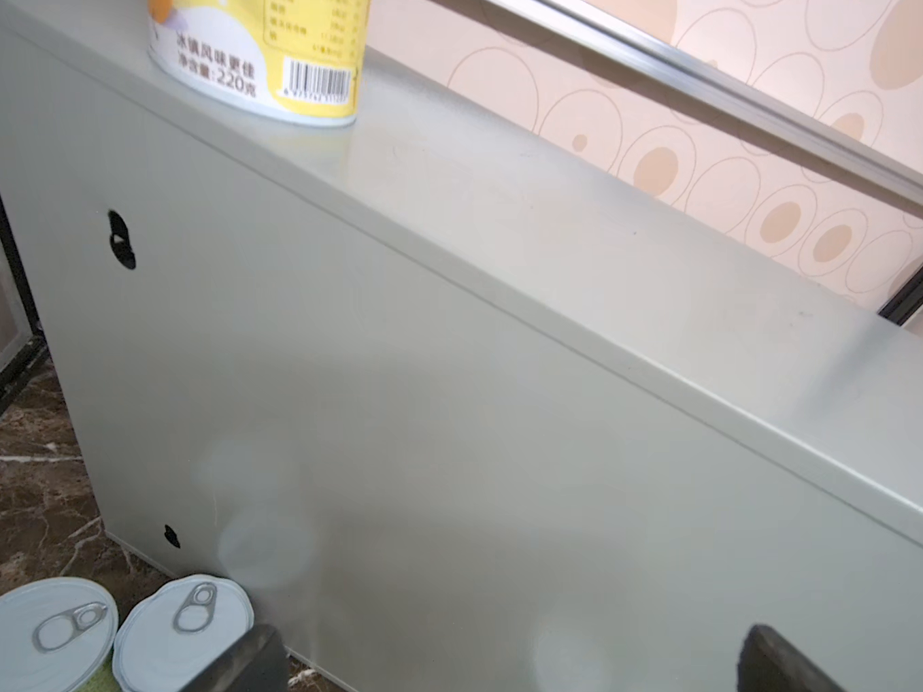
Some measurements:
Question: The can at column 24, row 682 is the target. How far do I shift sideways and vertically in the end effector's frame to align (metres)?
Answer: 0.270 metres to the left, 0.162 metres down

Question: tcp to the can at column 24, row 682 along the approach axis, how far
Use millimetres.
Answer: 102 millimetres

